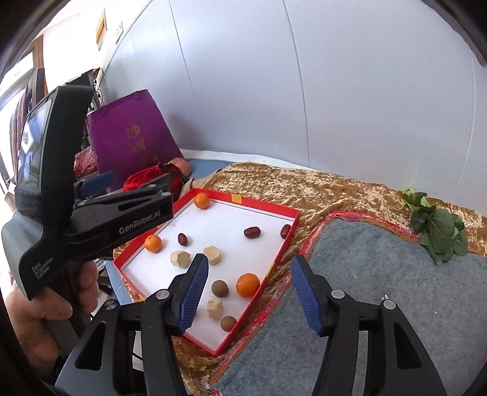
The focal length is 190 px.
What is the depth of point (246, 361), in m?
0.163
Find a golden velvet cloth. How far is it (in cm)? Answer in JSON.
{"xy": [317, 193], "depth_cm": 37.0}
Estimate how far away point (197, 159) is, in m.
0.630
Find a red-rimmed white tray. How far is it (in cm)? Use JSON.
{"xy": [220, 224], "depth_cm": 36.1}
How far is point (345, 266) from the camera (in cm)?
24.5
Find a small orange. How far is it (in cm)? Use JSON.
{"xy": [247, 285], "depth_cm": 22.5}
